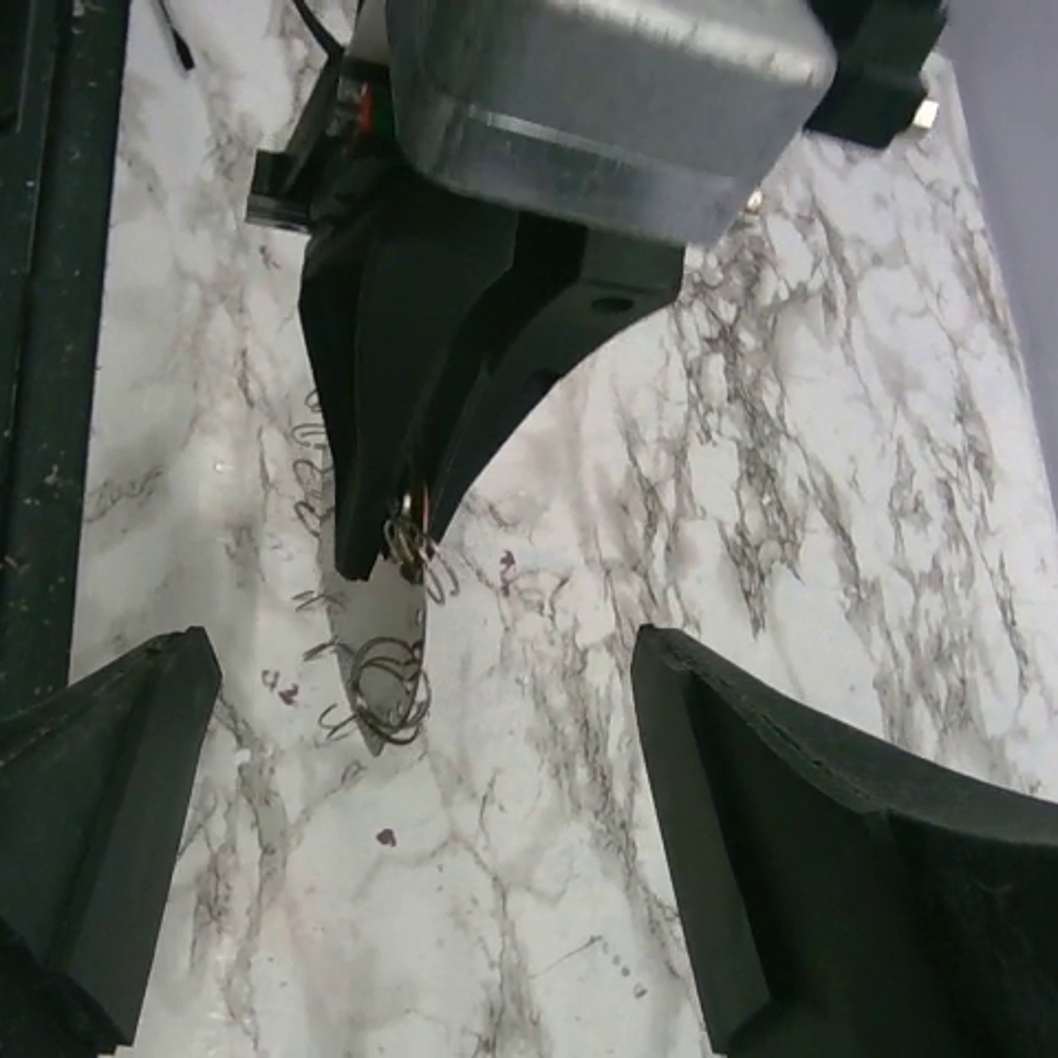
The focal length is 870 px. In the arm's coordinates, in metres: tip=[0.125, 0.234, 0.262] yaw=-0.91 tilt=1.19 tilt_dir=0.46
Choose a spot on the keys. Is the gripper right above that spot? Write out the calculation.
Keys: at (408, 532)
Spot straight below the gripper: (193, 730)
Offset right in the image ≈ 0.018 m
Offset up in the image ≈ 0.035 m
Image right, in the arm's axes = (cos(yaw), sin(yaw)) = (cos(-0.91), sin(-0.91)) = (0.614, -0.790)
Image up, in the arm's axes = (-sin(yaw), cos(yaw)) = (0.790, 0.614)
Move = offset right * image right + offset up * image up = 0.018 * (0.614, -0.790) + 0.035 * (0.790, 0.614) = (0.039, 0.007) m
New position = tip + move = (0.125, 0.234) + (0.039, 0.007) = (0.164, 0.241) m
Length of the move = sqrt(0.039^2 + 0.007^2) = 0.040 m
Lined up (within 0.02 m)? 0.040 >= 0.02, so no
